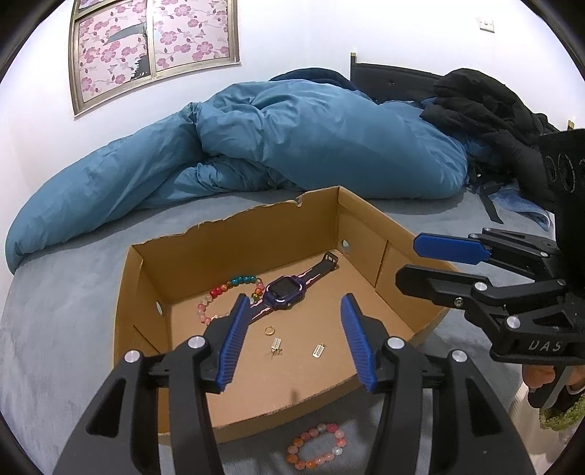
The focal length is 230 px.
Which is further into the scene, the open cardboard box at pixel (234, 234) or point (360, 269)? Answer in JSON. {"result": "point (360, 269)"}
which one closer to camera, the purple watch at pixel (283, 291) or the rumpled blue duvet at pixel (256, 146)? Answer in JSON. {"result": "purple watch"}
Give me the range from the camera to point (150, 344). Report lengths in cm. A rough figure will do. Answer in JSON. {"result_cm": 18}
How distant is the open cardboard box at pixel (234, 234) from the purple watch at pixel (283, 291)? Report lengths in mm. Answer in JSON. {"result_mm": 97}
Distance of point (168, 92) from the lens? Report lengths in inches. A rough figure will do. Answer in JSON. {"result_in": 47}
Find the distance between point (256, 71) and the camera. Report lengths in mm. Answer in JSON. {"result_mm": 1408}
